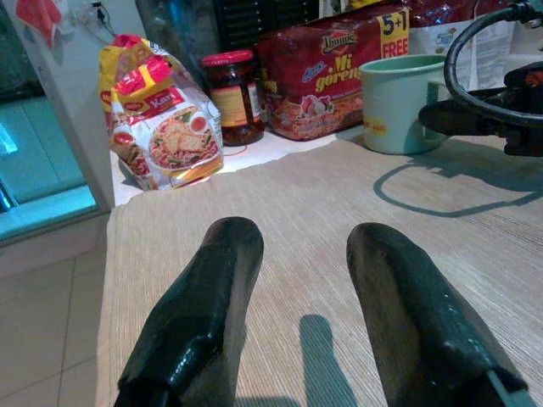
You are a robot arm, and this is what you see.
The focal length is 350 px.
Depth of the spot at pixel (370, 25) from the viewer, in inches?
15.2 inches.
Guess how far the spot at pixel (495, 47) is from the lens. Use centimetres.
45.2 centimetres.
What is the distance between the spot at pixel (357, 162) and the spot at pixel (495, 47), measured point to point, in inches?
11.6 inches.
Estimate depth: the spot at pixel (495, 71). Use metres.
0.469 metres.
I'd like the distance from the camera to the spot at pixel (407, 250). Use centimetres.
7.8 centimetres.
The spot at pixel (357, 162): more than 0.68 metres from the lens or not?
No.
